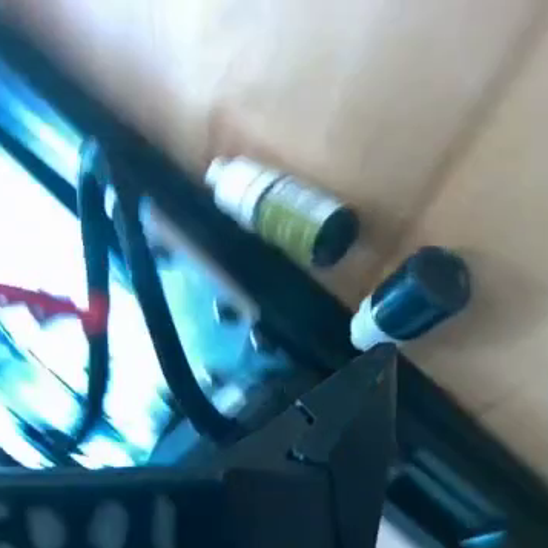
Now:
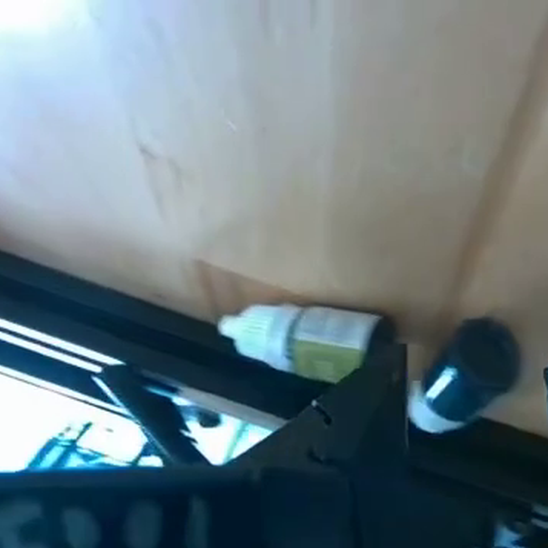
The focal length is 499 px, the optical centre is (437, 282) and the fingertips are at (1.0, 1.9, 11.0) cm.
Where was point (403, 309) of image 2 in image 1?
[372, 205]
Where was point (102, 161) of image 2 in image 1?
out of view
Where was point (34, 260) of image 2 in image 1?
[71, 60]
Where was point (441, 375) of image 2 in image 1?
[394, 290]
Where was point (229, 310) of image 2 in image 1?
[221, 155]
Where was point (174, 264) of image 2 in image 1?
[195, 103]
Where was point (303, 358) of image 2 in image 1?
[268, 216]
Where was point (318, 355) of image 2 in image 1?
[281, 218]
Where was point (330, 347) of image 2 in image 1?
[294, 215]
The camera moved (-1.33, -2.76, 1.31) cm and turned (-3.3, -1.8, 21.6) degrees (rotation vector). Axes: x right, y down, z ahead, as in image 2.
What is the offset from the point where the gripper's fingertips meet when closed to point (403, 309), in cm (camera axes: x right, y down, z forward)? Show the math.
In image 1: (372, 205)
Lens distortion: small
Without the rotation = (372, 205) rotated by (3.3, 1.8, -21.6) degrees = (358, 203)
Parallax in y = 203 − 309 = -106 px
Pixels from centre = 203 − 282 = -79 px
Depth = (focal length × move down − pixels from centre × move ahead) ÷ parallax = (499 × (-2.76) − (-79) × 1.31) ÷ (-106) = (-1377.24 − (-103.49)) ÷ (-106) = -1273.75 ÷ (-106) = 12.0 cm
Right of the camera = (x − centre x) × depth ÷ focal length = (403 − 437) × 12.0 ÷ 499 = -0.8 cm
Down from the camera = (y − centre y) × depth ÷ focal length = (309 − 282) × 12.0 ÷ 499 = 0.6 cm
From the fingertips = (right, down, depth) − fingertips = (-0.8, 0.6, 12.0) − (1.0, 1.9, 11.0) = (-1.8, -1.3, 1.0) cm
Between the fingers? maybe
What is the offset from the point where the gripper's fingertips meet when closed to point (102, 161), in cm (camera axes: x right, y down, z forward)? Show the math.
In image 1: out of view, so can't triangulate
Depth ≈ 11.4 cm
Right of the camera ≈ -7.8 cm
Down from the camera ≈ -2.8 cm
From the fingertips = (right, down, depth) − fingertips = (-7.8, -2.8, 11.4) − (1.0, 1.9, 11.0) = (-8.8, -4.7, 0.4) cm
Between the fingers? no
